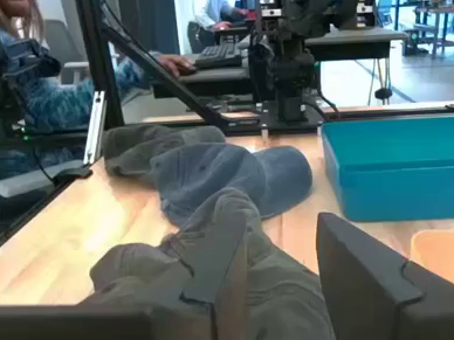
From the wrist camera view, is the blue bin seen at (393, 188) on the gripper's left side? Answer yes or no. No
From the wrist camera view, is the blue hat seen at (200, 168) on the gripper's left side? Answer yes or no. Yes
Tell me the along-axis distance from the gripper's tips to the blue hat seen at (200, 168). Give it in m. 0.387 meters
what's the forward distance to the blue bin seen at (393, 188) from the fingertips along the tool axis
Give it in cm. 28.7 centimeters
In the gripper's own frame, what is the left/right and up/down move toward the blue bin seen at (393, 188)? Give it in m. 0.149 meters to the right, 0.117 meters down
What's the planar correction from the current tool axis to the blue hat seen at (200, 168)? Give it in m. 0.078 meters to the left, 0.133 meters down
